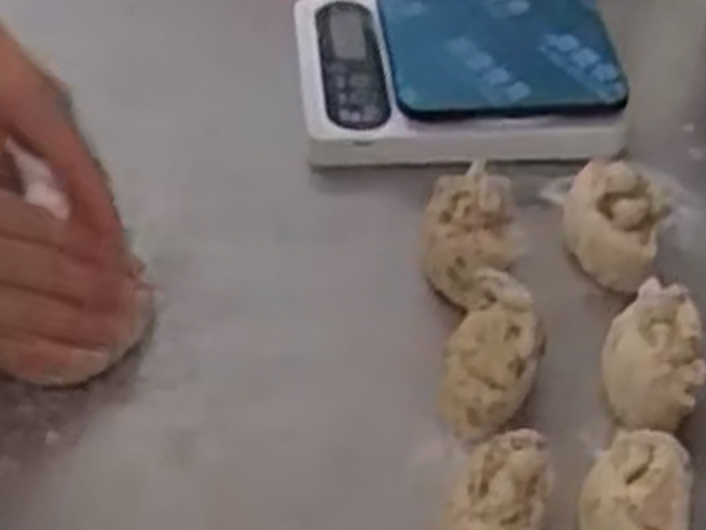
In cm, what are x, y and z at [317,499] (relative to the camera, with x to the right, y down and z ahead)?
(-1.5, 9.5, 59.5)

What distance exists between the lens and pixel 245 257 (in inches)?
28.87

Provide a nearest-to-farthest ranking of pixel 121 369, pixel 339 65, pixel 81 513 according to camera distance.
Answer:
pixel 81 513
pixel 121 369
pixel 339 65

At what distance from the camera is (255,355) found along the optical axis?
648 mm

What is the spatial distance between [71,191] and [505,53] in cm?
26.5

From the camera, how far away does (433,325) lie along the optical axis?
69.5 cm

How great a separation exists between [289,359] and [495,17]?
11.48 inches

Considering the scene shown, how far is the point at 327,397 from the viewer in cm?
62.4

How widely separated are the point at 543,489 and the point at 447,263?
15.1 centimetres

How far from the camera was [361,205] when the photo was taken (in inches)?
30.76

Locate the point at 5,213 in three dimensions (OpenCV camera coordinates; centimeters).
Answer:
(-14.5, -2.2, 61.2)

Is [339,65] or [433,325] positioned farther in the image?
[339,65]

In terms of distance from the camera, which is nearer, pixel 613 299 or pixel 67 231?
pixel 67 231

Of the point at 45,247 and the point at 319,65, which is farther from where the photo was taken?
the point at 319,65

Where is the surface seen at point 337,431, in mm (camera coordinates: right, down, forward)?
(-7, 70, 614)

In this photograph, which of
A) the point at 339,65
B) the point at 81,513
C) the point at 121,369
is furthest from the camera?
the point at 339,65

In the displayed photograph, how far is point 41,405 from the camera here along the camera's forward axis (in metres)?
0.649

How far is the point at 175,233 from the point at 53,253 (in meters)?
0.118

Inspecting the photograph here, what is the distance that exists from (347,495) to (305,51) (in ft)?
1.013

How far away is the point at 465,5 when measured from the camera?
82.3cm

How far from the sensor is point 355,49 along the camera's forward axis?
0.819 metres

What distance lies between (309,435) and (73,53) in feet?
1.077

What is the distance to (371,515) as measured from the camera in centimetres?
59.5
